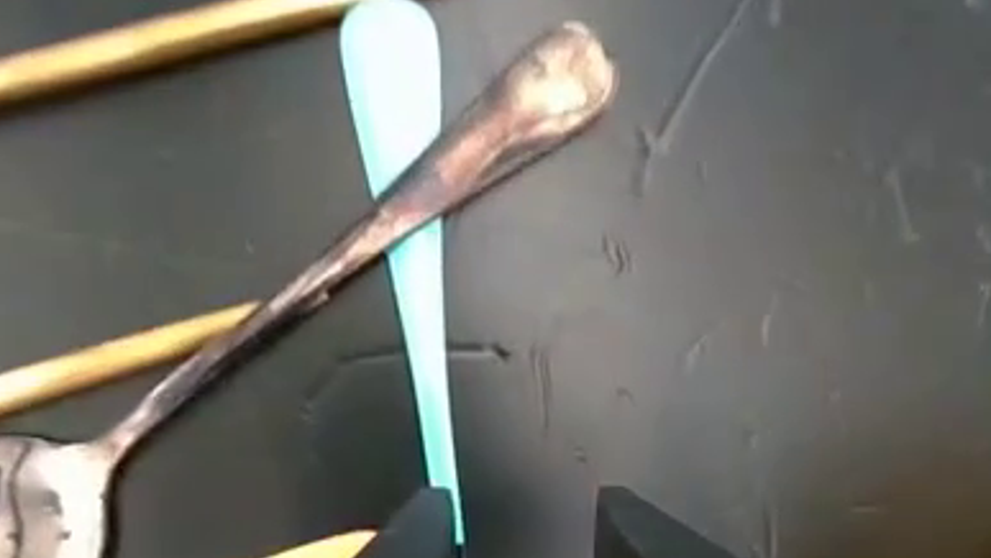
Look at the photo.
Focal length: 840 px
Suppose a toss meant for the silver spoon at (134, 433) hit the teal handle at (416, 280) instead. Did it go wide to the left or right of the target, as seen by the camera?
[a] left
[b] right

b

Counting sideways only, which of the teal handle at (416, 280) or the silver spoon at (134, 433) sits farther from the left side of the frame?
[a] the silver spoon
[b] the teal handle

b

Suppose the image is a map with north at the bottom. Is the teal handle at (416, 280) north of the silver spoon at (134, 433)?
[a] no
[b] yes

a

